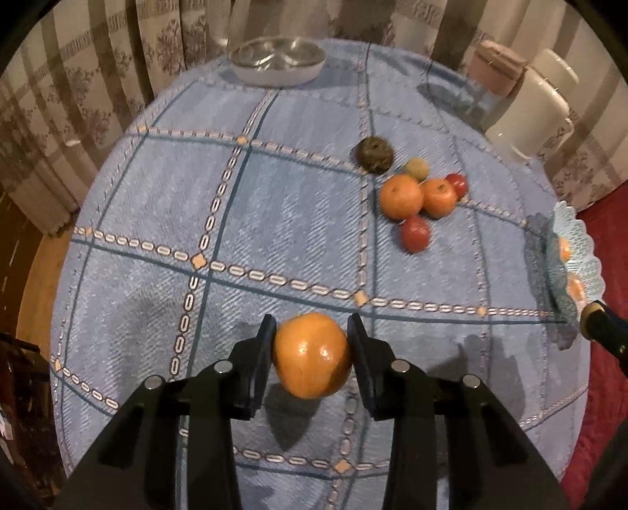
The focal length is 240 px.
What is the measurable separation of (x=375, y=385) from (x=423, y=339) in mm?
123

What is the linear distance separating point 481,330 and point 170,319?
0.866 feet

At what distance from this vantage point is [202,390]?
0.066 metres

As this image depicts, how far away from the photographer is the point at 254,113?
0.790 ft

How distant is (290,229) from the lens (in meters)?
0.193

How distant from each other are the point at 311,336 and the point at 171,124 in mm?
267

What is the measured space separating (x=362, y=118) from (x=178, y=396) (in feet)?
1.042

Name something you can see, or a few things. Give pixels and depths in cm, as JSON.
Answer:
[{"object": "tablecloth", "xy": [275, 220], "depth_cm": 19.4}]

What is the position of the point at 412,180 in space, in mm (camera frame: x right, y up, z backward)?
(88, 68, -190)

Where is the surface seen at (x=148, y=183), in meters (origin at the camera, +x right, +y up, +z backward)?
(-0.154, 0.071, -0.182)

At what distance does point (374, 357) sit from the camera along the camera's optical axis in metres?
0.084

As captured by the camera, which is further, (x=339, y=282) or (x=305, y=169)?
(x=305, y=169)

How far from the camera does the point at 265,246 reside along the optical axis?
184 millimetres

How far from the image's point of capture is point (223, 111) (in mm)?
234

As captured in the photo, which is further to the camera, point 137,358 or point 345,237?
point 345,237

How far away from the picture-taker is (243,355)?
88mm

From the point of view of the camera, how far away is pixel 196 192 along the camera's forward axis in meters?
0.190

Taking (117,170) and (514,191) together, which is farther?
(514,191)
